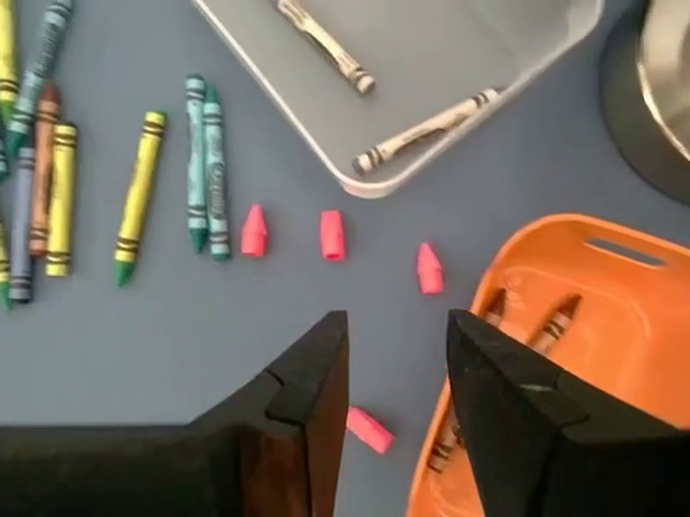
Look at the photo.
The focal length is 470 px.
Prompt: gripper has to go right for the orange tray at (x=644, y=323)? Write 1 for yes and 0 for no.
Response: 1

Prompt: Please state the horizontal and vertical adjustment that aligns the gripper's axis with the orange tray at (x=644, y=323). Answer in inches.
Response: right 5.0 / down 2.1

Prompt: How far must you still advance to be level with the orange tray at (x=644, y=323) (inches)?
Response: 4.0

